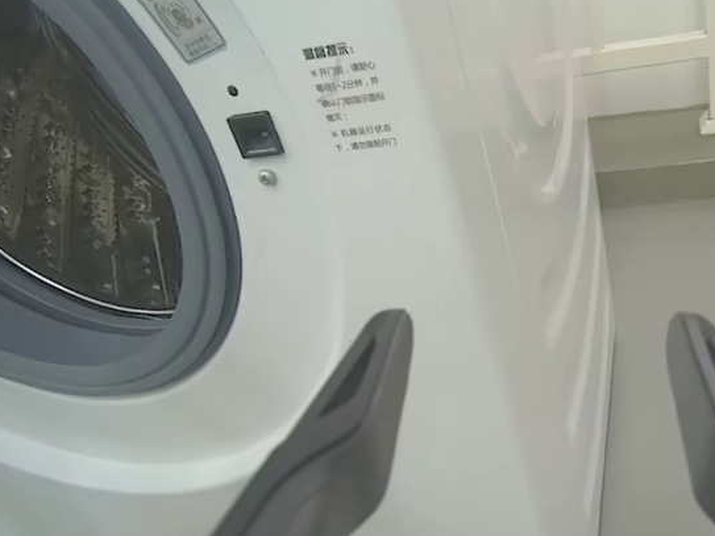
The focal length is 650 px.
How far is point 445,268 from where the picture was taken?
314mm

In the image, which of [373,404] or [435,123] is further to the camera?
[435,123]

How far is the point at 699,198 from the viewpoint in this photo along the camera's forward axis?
1.051m

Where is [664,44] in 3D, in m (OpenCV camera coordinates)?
(0.542, -0.408, 1.080)

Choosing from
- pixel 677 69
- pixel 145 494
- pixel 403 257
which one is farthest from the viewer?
pixel 677 69

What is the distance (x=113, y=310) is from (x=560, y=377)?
36.3 cm

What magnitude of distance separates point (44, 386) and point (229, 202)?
25.3 centimetres

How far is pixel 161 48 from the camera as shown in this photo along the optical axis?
1.090 feet

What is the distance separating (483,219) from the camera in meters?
0.322

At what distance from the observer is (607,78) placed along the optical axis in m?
1.237

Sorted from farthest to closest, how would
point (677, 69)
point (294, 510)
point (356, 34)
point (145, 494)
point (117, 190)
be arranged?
point (677, 69) → point (117, 190) → point (145, 494) → point (356, 34) → point (294, 510)

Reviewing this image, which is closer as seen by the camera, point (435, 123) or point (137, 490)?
point (435, 123)

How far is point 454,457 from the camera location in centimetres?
39.1

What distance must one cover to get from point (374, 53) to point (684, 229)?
35.17 inches

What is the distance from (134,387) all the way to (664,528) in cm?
47.8

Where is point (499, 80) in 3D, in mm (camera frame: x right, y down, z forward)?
(79, -107, 361)

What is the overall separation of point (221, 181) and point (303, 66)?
0.102 meters

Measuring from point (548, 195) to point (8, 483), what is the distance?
492 millimetres

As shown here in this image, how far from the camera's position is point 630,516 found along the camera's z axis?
598mm

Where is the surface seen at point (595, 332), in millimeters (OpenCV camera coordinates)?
(245, 68, 644)

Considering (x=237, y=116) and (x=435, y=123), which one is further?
(x=237, y=116)

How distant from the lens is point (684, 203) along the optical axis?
3.461ft

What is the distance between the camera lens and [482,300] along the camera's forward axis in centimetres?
32.2
